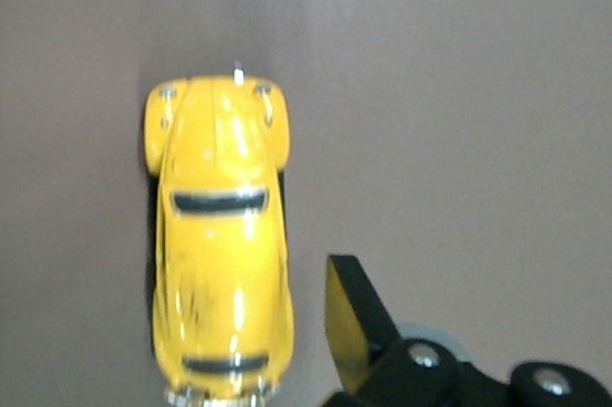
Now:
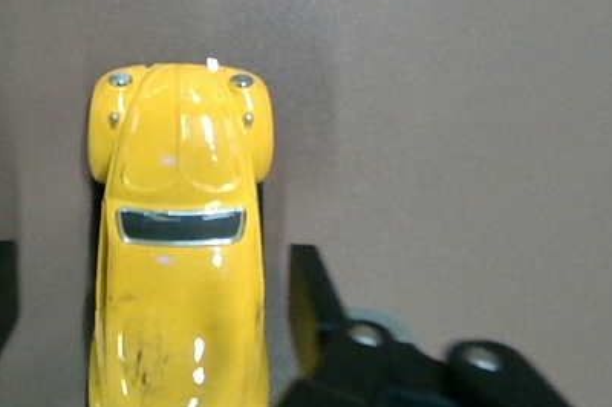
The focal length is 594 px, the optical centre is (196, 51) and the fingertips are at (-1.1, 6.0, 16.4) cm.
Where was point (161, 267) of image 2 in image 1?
[206, 235]
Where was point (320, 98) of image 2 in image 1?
[328, 101]
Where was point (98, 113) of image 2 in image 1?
[152, 120]
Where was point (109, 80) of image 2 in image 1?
[159, 93]
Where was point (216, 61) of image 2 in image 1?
[242, 73]
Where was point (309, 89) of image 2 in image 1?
[319, 94]
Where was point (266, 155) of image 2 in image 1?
[284, 147]
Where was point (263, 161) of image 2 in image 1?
[282, 152]
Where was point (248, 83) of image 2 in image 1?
[268, 91]
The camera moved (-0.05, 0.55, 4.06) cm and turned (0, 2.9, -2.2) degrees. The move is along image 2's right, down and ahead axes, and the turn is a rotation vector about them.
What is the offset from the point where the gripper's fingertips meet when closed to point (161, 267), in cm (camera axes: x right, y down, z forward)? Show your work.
Same point in image 1: (206, 235)
Lens distortion: small
Corrected for the turn = (206, 235) rotated by (0, -2.9, 2.2) degrees = (169, 235)
Parallax in y = 235 - 267 = -32 px
Pixels from centre = 235 - 51 = 184 px
Depth = (focal length * move down - pixels from centre * move ahead) / parallax = (594 * 0.55 - 184 * 4.06) / (-32) = (326.7 - 747.04) / (-32) = -420.34 / (-32) = 13.1 cm
Right of the camera = (x - centre x) * depth / focal length = (161 - 196) * 13.1 / 594 = -0.8 cm
Down from the camera = (y - centre y) * depth / focal length = (267 - 51) * 13.1 / 594 = 4.8 cm
From the fingertips = (right, down, depth) - fingertips = (-0.8, 4.8, 13.1) - (-1.1, 6.0, 16.4) = (0.3, -1.2, -3.3) cm
Is that point where the fingertips would close? maybe
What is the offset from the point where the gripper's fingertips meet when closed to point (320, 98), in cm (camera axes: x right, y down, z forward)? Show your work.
Same point in image 1: (328, 101)
Lens distortion: small
Corrected for the turn = (328, 101) rotated by (0, -2.9, 2.2) degrees = (295, 105)
Parallax in x = 295 - 320 = -25 px
Pixels from centre = 295 - 196 = 99 px
Depth = (focal length * move right - pixels from centre * move ahead) / parallax = (594 * (-0.05) - 99 * 4.06) / (-25) = (-29.7 - 401.94) / (-25) = -431.64 / (-25) = 17.3 cm
Right of the camera = (x - centre x) * depth / focal length = (320 - 196) * 17.3 / 594 = 3.6 cm
Down from the camera = (y - centre y) * depth / focal length = (98 - 51) * 17.3 / 594 = 1.4 cm
From the fingertips = (right, down, depth) - fingertips = (3.6, 1.4, 17.3) - (-1.1, 6.0, 16.4) = (4.7, -4.6, 0.9) cm
Is that point where the fingertips would close? no
